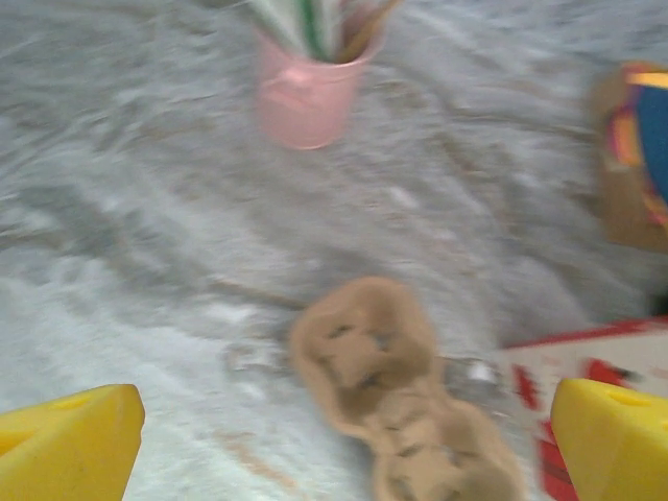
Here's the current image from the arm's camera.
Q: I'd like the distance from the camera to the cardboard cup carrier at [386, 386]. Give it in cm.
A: 31.6 centimeters
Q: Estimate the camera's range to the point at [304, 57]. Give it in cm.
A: 29.2 centimeters
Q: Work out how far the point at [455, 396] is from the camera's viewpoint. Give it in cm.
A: 35.6 centimeters
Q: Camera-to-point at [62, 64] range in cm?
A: 36.8 centimeters
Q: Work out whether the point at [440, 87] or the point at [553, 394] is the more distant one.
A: the point at [440, 87]
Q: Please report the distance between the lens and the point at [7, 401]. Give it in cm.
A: 28.2 centimeters
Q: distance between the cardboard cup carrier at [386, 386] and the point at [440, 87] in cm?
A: 33.4 centimeters
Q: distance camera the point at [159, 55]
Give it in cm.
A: 39.3 centimeters
